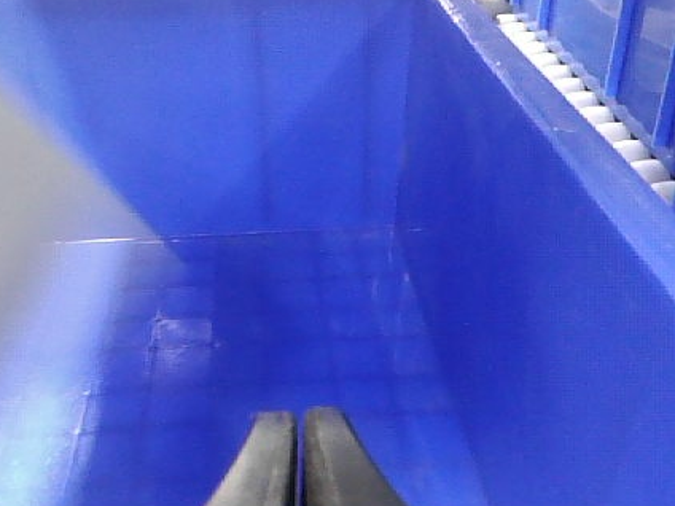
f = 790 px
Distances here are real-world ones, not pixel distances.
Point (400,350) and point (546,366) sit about 165mm from each other.
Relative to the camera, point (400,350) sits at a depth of 429mm.
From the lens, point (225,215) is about 529mm away.
